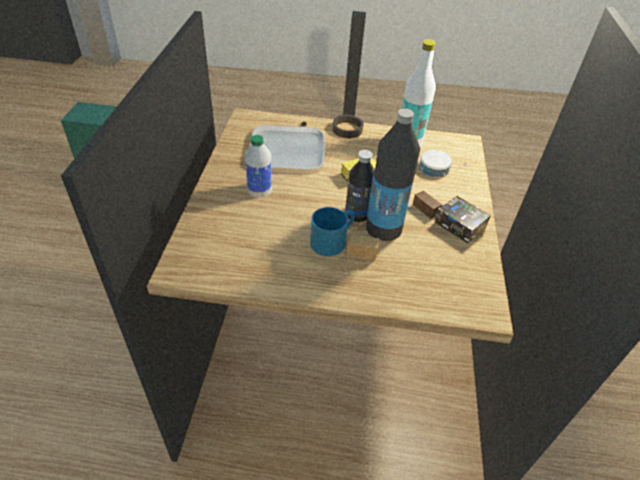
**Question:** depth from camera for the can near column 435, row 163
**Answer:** About 4.4 ft.

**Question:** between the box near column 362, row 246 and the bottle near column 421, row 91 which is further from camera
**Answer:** The bottle is further away.

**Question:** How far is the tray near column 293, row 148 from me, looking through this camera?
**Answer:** Around 4.7 ft.

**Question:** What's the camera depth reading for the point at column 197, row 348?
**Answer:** 5.8 ft or so.

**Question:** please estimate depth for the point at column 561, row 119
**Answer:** 4.7 ft.

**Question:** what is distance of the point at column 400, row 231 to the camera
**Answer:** I'd say 3.9 ft.

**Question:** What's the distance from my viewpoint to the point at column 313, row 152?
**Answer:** Around 4.7 ft.

